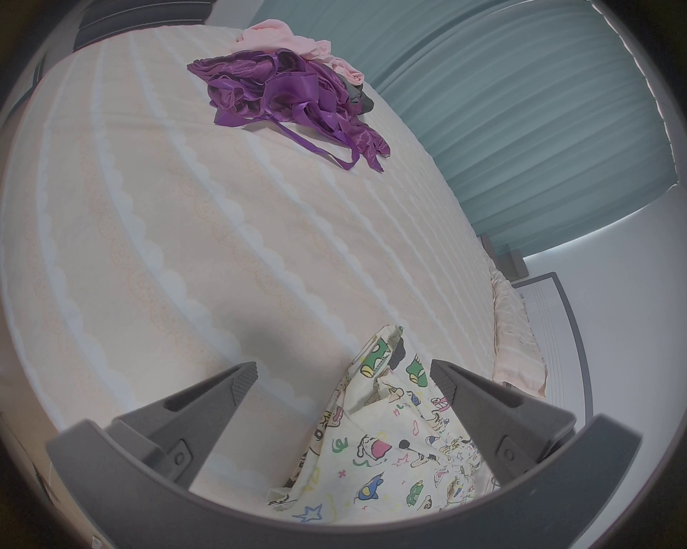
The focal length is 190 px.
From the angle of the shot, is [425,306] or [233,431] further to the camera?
[425,306]

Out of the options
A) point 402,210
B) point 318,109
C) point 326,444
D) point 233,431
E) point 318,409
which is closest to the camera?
point 233,431

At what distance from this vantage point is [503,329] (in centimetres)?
62.3

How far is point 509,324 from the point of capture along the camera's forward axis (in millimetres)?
639

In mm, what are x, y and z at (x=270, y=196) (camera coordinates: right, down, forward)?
(-75, -82, 180)

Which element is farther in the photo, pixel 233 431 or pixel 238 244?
pixel 238 244

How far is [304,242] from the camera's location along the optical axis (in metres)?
0.189

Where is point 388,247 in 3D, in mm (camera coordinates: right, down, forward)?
(72, -41, 284)

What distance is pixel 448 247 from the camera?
0.496 metres

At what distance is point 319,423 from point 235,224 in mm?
190

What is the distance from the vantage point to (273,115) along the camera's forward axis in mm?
202

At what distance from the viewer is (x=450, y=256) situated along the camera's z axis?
0.484 meters

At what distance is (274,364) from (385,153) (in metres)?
0.481

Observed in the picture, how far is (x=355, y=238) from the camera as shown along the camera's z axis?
0.241m

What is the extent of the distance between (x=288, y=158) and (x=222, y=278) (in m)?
0.174

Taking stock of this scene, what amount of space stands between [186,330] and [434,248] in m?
0.470

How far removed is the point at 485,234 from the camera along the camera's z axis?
132.3 centimetres

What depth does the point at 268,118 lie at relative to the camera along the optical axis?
0.199m

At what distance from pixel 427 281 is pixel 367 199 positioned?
19.0cm

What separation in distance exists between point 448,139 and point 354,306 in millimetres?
1431

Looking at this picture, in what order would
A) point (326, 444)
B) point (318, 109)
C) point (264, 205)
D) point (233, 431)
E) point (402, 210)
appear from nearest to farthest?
1. point (233, 431)
2. point (326, 444)
3. point (264, 205)
4. point (318, 109)
5. point (402, 210)

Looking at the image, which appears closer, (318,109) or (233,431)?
(233,431)

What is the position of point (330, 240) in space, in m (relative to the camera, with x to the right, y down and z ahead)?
(-0.013, -0.039, 0.212)
